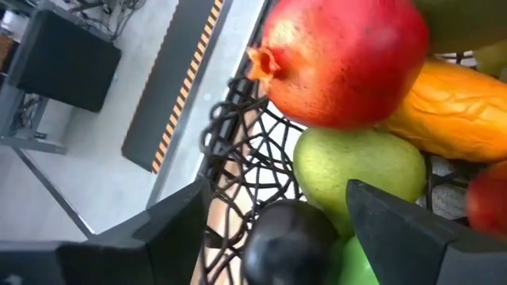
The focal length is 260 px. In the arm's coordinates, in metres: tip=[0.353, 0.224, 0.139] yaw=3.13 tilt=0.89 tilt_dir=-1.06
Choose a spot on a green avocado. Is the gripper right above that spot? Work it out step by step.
Green avocado: at (465, 22)
Going straight down, the gripper lands at: (313, 203)
Offset right in the image ~ 0.086 m
Offset up in the image ~ 0.074 m
Image right, in the arm's axes = (cos(yaw), sin(yaw)) = (cos(3.13), sin(3.13)) = (-1.000, 0.012)
Image up, in the arm's axes = (-sin(yaw), cos(yaw)) = (-0.012, -1.000)
Move = offset right * image right + offset up * image up = 0.086 * (-1.000, 0.012) + 0.074 * (-0.012, -1.000) = (-0.087, -0.073) m
Target = tip + move = (0.353, 0.224) + (-0.087, -0.073) = (0.266, 0.151) m
Length of the move = sqrt((-0.087)**2 + (-0.073)**2) = 0.114 m
Lined up (within 0.02 m)? 0.114 >= 0.02, so no
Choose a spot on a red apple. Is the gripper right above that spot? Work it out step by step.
Red apple: at (486, 195)
Going straight down, the gripper lands at: (313, 203)
Offset right in the image ~ 0.076 m
Offset up in the image ~ -0.003 m
Image right, in the arm's axes = (cos(yaw), sin(yaw)) = (cos(3.13), sin(3.13)) = (-1.000, 0.012)
Image up, in the arm's axes = (-sin(yaw), cos(yaw)) = (-0.012, -1.000)
Move = offset right * image right + offset up * image up = 0.076 * (-1.000, 0.012) + (-0.003) * (-0.012, -1.000) = (-0.076, 0.004) m
Target = tip + move = (0.353, 0.224) + (-0.076, 0.004) = (0.277, 0.228) m
Length of the move = sqrt((-0.076)**2 + 0.004**2) = 0.076 m
Lined up (within 0.02 m)? 0.076 >= 0.02, so no
